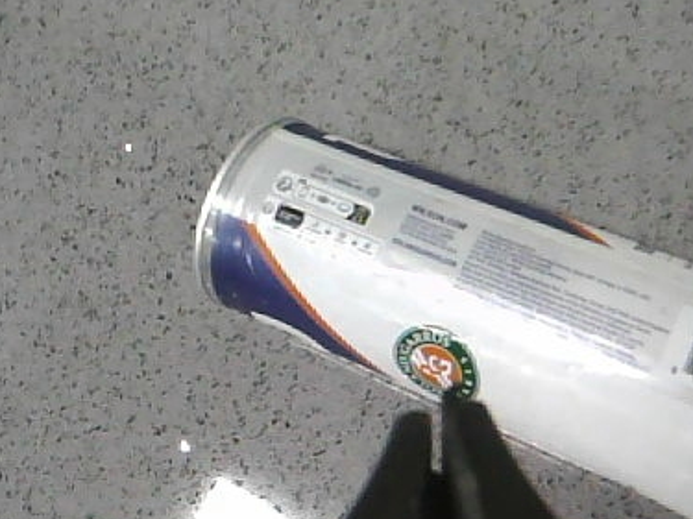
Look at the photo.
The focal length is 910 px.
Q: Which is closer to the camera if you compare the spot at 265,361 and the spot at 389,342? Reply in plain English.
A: The spot at 389,342 is nearer.
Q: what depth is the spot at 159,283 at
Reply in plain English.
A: That's 39 centimetres.
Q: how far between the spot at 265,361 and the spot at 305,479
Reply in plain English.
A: Just about 5 centimetres.
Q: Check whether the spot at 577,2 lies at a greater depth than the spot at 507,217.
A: yes
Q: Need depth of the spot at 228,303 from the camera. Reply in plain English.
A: Close to 33 centimetres.
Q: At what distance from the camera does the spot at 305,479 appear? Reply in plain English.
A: 35 centimetres from the camera.
